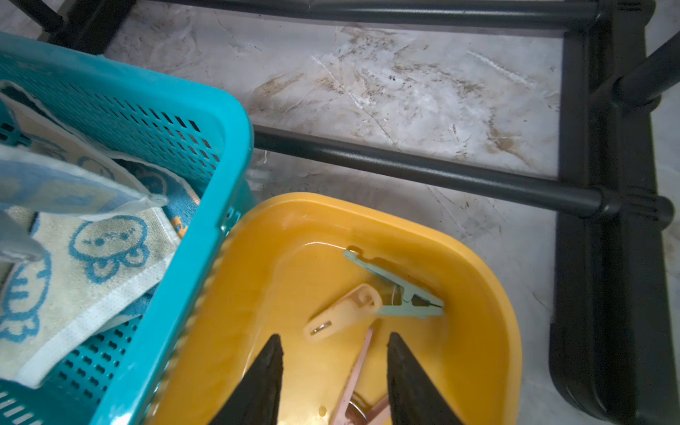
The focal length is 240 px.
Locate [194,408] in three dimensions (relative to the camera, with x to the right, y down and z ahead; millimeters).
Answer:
(-86, 113, 145)

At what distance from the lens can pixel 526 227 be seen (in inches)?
7.11

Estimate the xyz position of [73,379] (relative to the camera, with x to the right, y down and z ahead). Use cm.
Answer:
(-21.6, 13.0, 19.6)

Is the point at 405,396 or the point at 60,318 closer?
the point at 405,396

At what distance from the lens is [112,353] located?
0.198 metres

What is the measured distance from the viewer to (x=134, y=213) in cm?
20.6

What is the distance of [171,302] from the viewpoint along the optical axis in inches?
3.90

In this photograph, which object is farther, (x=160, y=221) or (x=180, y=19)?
(x=180, y=19)

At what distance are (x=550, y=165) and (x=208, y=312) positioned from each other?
10.44 inches

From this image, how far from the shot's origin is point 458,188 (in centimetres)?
17.2

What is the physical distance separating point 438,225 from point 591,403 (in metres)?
0.124

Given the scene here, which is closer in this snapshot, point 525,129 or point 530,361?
point 530,361

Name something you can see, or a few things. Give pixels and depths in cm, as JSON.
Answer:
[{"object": "basket", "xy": [228, 147], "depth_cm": 11.5}, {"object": "tray", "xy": [489, 294], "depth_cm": 12.3}]

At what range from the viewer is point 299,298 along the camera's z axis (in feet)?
0.623

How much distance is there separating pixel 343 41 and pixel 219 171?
0.219 metres

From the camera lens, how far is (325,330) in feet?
0.592

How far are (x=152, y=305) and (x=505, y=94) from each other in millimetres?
287

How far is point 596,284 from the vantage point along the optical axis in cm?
14.8
